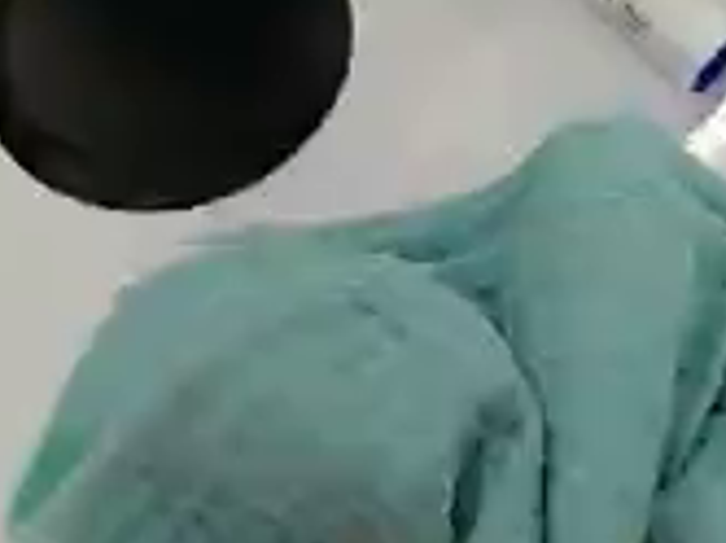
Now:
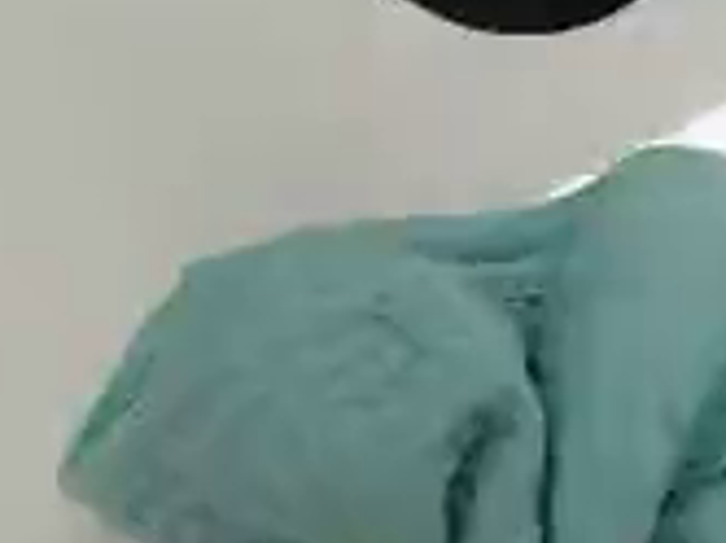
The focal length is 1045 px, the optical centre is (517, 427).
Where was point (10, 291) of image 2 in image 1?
out of view
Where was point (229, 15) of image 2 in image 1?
out of view
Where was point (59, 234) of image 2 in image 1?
out of view
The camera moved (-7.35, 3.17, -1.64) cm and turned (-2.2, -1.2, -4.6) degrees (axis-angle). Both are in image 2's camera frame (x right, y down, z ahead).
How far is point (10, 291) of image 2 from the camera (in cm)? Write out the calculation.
In image 1: out of view, so can't triangulate
Depth: about 24.2 cm
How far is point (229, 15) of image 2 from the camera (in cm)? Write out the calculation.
In image 1: out of view, so can't triangulate
Depth: about 25.8 cm
